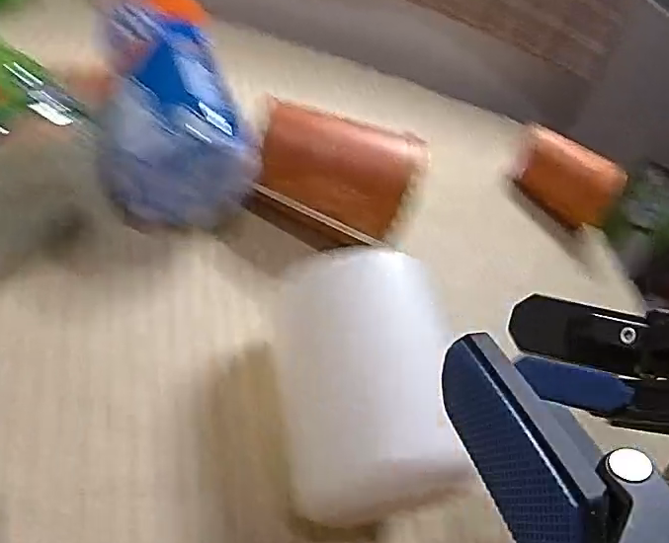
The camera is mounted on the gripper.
### If I drew a straight line from pixel (123, 120) to pixel (180, 45), how long would it be?
A: 3 centimeters
B: 5 centimeters
C: 1 centimeter
B

### In the actual world, pixel (49, 267) is how far from pixel (315, 102)?
A: 26 centimeters
B: 54 centimeters
A

### Say how far pixel (665, 98) is from pixel (443, 215).
A: 103 centimeters
B: 28 centimeters
C: 53 centimeters
C

### Estimate how far from the lens pixel (180, 45) is.
A: 10 centimeters
B: 47 centimeters
C: 28 centimeters
D: 17 centimeters
C

### Estimate depth: pixel (213, 91).
A: 7 centimeters
B: 27 centimeters
C: 14 centimeters
B

### Please determine whether pixel (123, 120) is closer to the camera than pixel (443, 215).
A: No
B: Yes
B

### Tell me the distance from the camera to pixel (665, 98).
A: 153 centimeters
B: 74 centimeters
C: 36 centimeters
D: 315 centimeters
B

### Who's farther from the camera here, pixel (49, 267) or pixel (315, 102)?
A: pixel (49, 267)
B: pixel (315, 102)
B

